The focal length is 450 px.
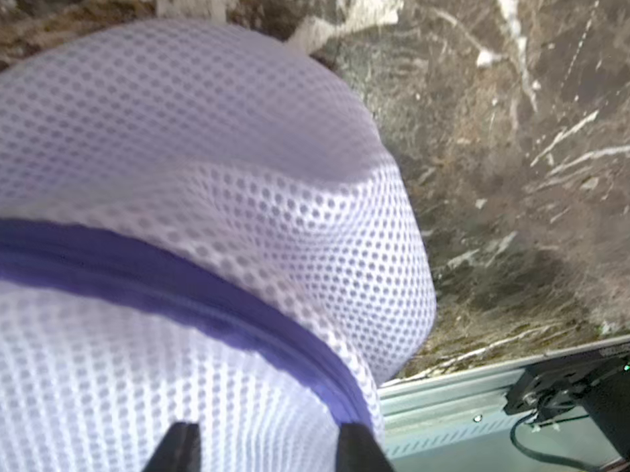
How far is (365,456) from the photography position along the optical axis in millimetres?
86

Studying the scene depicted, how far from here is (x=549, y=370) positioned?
43.0 centimetres

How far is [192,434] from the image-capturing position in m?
0.091

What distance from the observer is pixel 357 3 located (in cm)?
15.2

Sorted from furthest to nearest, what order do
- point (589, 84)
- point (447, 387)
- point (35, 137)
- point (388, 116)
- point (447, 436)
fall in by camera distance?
point (447, 436), point (447, 387), point (589, 84), point (388, 116), point (35, 137)

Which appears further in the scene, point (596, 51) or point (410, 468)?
point (410, 468)

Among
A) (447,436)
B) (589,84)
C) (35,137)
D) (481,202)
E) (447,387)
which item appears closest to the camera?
(35,137)

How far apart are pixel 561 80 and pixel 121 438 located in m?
0.218

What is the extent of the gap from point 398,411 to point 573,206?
0.698 feet

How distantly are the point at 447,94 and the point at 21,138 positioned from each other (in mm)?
160

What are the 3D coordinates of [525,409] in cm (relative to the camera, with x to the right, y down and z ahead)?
(19.6, 15.2, 46.9)

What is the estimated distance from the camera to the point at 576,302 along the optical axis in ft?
1.239

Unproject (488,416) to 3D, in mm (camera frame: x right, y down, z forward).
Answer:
(162, 159, 469)

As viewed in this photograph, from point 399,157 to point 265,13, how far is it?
0.091 metres

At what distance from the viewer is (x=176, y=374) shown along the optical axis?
0.106m

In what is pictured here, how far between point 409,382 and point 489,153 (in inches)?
8.11

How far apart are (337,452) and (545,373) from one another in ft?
1.295

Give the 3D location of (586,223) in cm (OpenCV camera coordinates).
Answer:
(16.7, -0.9, 30.2)

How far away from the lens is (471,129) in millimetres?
211

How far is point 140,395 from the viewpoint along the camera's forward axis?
106 millimetres

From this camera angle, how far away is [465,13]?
0.169 meters

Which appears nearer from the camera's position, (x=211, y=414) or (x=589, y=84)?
(x=211, y=414)

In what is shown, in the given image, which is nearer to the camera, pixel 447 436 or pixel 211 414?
pixel 211 414
